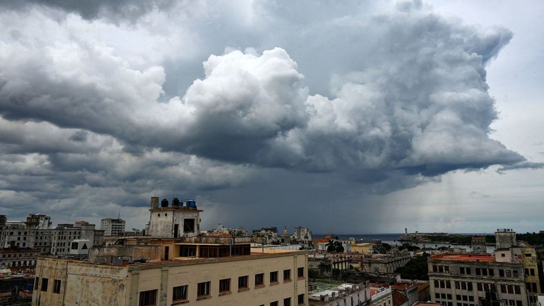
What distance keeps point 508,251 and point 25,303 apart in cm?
9317

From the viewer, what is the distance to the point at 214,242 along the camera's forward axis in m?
45.6

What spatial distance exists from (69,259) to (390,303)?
58.9 meters

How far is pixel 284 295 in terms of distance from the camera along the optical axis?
43594mm

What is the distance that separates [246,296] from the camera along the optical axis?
38156 millimetres

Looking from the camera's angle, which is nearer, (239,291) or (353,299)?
(239,291)

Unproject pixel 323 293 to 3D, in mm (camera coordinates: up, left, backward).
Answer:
(-23058, -8476, -56156)

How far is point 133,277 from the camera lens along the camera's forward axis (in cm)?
2792

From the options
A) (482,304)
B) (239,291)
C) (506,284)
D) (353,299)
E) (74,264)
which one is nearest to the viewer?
(74,264)

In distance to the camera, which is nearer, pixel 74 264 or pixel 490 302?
pixel 74 264

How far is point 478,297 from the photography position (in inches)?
3137

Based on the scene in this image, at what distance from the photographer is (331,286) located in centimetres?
6556

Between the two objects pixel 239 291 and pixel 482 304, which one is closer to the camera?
pixel 239 291

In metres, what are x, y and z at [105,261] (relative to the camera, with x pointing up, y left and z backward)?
(-10.42, 15.94, -32.81)

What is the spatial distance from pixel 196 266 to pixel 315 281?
143 feet

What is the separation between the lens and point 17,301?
137 ft

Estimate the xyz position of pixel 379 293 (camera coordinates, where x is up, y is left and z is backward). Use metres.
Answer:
(-27.07, -20.71, -65.94)

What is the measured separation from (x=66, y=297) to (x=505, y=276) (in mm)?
86650

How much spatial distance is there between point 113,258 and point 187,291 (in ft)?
24.4

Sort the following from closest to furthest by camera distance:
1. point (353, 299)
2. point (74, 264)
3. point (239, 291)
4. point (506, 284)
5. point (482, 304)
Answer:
point (74, 264) < point (239, 291) < point (482, 304) < point (353, 299) < point (506, 284)

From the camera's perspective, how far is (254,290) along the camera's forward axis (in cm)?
3922

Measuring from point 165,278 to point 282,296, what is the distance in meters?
18.0

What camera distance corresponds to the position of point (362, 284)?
2530 inches
